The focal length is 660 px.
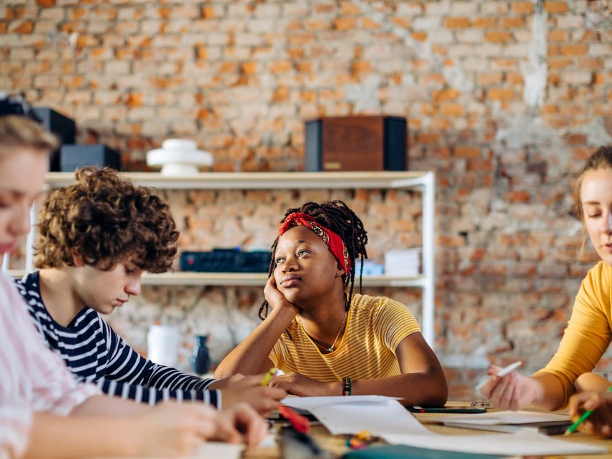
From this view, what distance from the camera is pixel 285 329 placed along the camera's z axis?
196 cm

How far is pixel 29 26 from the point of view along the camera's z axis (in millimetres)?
3820

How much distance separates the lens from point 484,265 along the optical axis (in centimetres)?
357

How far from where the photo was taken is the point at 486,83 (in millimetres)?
3638

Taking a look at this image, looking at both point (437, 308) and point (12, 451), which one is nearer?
point (12, 451)

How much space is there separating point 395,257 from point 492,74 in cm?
119

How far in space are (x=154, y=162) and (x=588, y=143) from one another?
7.62 ft

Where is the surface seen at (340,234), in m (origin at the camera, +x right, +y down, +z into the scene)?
(0.11, 0.02, 2.10)

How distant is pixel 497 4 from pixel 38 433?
3521mm

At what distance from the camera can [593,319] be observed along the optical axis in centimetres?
167

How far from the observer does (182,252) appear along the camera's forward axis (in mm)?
3448

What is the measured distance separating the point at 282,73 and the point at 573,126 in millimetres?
1619

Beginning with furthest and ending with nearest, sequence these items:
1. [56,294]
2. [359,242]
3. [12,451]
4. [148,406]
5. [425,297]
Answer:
[425,297] → [359,242] → [56,294] → [148,406] → [12,451]

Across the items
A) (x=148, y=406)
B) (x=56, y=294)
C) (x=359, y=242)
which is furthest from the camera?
(x=359, y=242)

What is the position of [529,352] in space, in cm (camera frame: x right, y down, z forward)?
(119, 65, 352)

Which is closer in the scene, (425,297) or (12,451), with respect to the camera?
(12,451)

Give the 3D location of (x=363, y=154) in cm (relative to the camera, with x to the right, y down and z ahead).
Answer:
(29, -38, 337)

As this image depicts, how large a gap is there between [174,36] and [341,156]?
125cm

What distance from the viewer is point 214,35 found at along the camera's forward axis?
3.76 metres

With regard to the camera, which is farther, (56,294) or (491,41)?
(491,41)

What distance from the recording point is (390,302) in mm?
2034

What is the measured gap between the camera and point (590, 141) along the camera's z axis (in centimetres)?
357

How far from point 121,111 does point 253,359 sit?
7.95 ft
